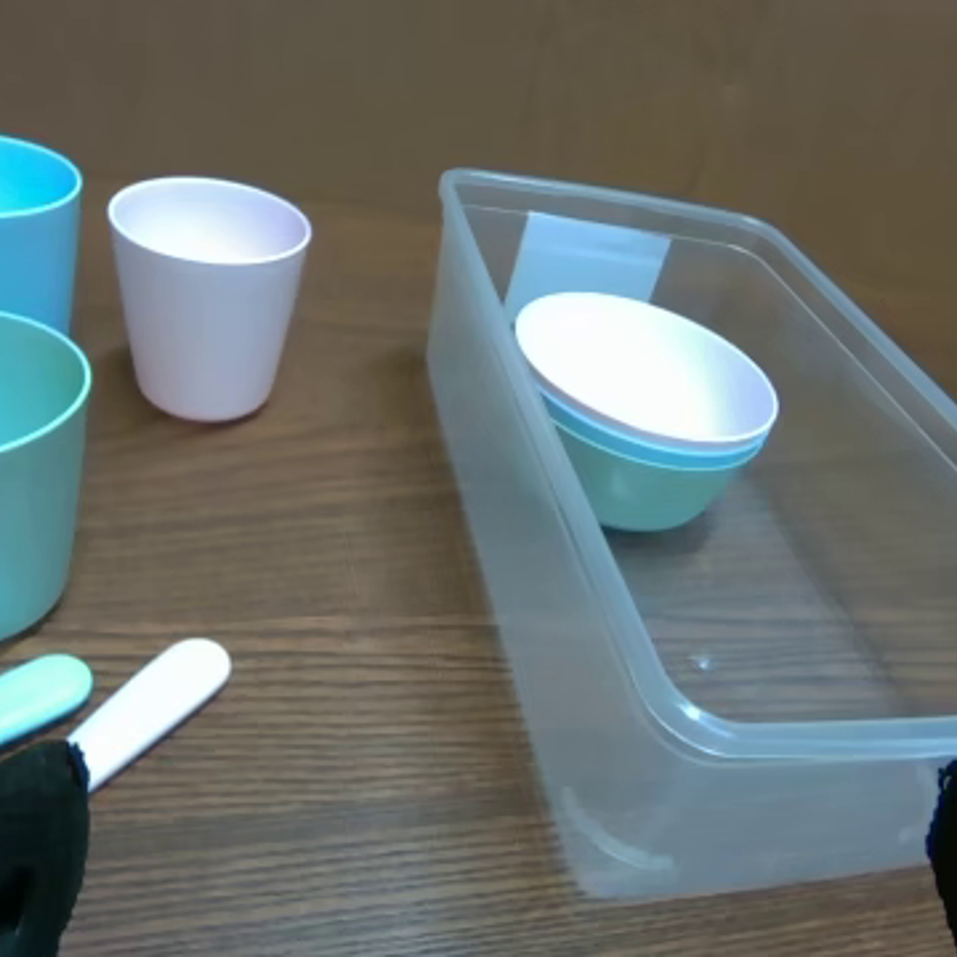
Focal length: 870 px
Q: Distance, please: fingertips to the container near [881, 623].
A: around 30.9 centimeters
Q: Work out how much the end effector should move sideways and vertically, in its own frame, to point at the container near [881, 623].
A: 15.4 centimeters right; 14.1 centimeters down
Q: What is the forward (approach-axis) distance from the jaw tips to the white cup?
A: around 24.6 centimeters
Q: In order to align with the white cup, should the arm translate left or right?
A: left
